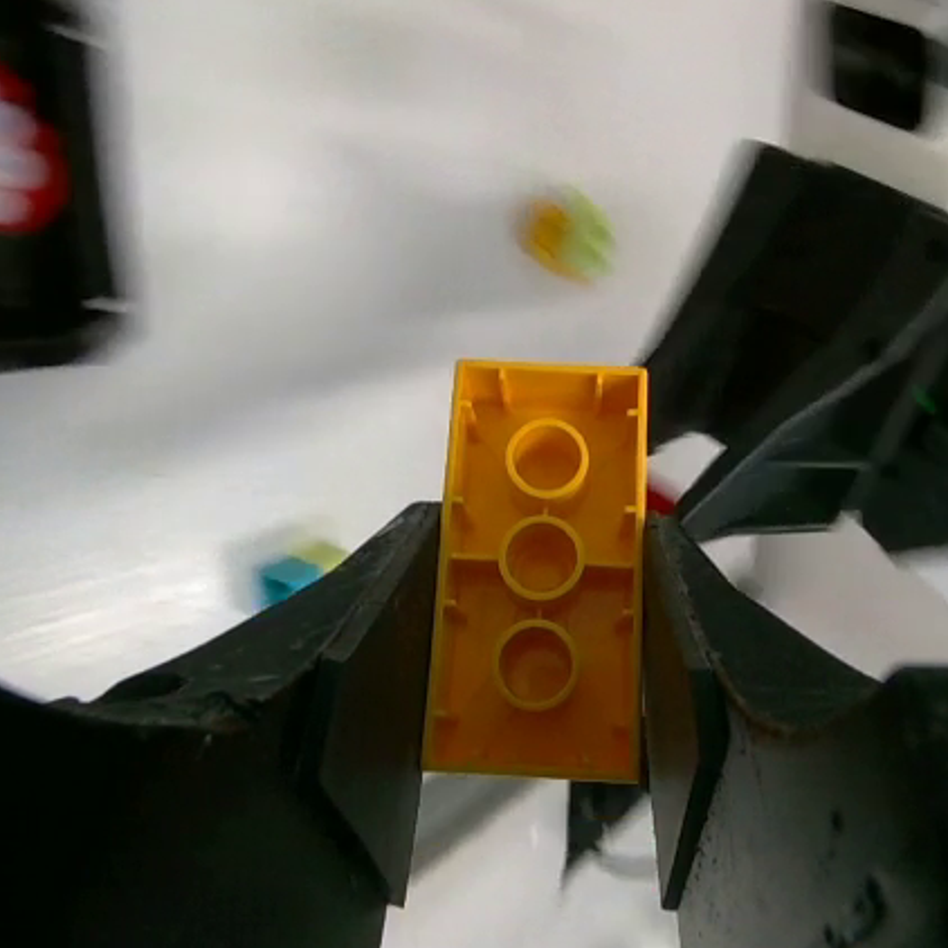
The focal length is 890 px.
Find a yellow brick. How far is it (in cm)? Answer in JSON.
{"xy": [538, 612], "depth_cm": 13.3}
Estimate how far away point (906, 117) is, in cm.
26.7
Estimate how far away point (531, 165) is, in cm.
56.5
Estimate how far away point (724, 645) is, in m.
0.087
